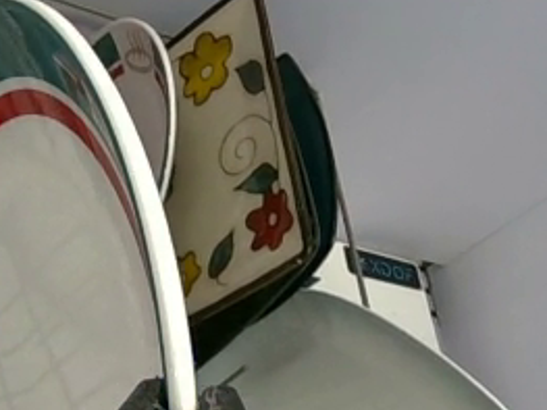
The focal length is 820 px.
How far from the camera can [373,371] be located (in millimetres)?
513

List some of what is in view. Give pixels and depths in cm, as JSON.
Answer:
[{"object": "teal-rimmed plate", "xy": [17, 302], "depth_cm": 21.0}]

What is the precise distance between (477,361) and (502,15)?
404 mm

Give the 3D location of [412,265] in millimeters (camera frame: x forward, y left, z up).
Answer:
(942, -158, -70)

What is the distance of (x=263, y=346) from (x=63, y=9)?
272mm

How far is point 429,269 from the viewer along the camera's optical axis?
98.1 cm

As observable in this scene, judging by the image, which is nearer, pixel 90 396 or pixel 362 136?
pixel 90 396

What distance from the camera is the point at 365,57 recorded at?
0.670 metres

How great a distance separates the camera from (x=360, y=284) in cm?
82.3

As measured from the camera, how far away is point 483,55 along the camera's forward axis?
68.7 centimetres

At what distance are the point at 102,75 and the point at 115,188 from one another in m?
0.025

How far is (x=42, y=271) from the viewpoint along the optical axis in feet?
0.662

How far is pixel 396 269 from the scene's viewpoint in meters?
0.917

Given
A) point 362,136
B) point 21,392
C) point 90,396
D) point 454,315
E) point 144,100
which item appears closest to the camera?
point 90,396

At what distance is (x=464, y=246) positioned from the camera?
947 mm

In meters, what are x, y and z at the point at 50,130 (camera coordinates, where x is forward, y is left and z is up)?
(0.195, 0.053, 0.018)

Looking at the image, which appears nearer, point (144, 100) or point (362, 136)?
point (144, 100)

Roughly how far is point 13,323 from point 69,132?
0.058 meters
